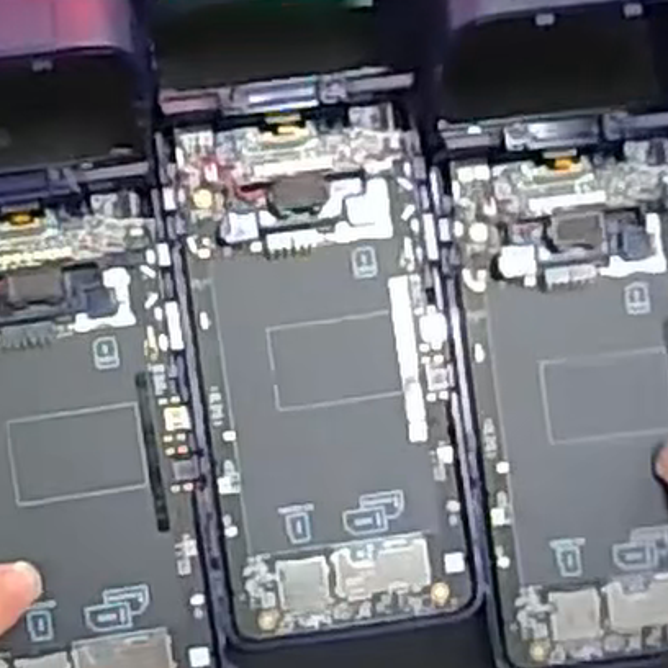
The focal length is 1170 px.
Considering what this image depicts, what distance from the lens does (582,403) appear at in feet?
1.200

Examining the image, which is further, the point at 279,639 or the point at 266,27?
the point at 266,27

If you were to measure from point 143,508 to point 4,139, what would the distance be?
0.123 meters

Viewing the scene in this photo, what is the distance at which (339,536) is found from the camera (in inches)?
13.74

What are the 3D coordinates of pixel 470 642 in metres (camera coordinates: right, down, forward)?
(0.041, 0.094, 0.352)

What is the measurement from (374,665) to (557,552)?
0.215ft

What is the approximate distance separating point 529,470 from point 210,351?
104 mm

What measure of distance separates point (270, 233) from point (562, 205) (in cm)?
9.0

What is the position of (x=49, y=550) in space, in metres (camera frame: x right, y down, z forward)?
(-0.084, 0.064, 0.336)

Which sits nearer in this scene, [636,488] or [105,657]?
[105,657]

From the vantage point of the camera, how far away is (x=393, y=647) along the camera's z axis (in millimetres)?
348

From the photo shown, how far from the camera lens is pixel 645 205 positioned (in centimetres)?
37.6

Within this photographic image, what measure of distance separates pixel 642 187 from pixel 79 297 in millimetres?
176

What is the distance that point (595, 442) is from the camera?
0.364 meters

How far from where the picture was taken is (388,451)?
357 millimetres

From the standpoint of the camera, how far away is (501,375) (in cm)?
36.4

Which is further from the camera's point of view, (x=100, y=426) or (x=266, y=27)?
(x=266, y=27)

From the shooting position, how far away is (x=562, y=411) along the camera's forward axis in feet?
1.197

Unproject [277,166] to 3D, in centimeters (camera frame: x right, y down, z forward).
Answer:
(-1.8, -5.0, 36.2)

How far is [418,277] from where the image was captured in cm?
36.6

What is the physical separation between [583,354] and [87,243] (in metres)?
0.155
